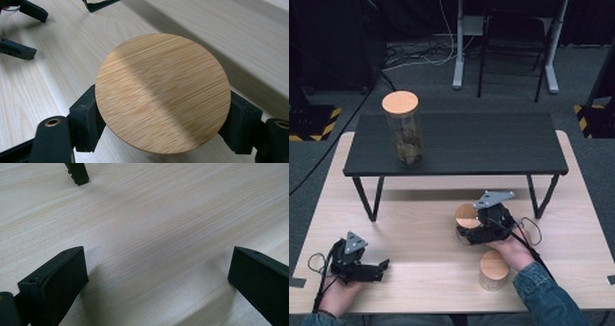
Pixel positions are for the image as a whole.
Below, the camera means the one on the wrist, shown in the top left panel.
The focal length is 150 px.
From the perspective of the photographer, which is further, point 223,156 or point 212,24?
point 212,24

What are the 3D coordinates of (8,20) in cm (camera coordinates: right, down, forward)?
(-26.4, -11.8, 28.7)

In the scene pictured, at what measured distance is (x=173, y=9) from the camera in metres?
0.293

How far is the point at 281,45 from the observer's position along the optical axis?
0.236m

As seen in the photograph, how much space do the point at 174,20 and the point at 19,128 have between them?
28.6 cm

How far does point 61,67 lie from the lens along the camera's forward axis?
0.733 ft

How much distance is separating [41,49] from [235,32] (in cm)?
32.9

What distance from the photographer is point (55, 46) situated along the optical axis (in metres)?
0.247

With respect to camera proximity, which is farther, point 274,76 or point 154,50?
point 274,76

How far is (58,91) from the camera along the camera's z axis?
20.1 cm

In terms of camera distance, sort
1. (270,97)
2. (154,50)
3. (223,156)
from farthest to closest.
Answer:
(270,97)
(223,156)
(154,50)

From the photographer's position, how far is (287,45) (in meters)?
0.235

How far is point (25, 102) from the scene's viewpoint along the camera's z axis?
0.194 m

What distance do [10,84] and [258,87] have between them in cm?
34.3

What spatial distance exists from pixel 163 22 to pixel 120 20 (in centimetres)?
8.1

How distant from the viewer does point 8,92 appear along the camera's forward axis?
0.662 ft

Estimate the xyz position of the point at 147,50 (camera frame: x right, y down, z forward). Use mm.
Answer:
(2, -14, 68)
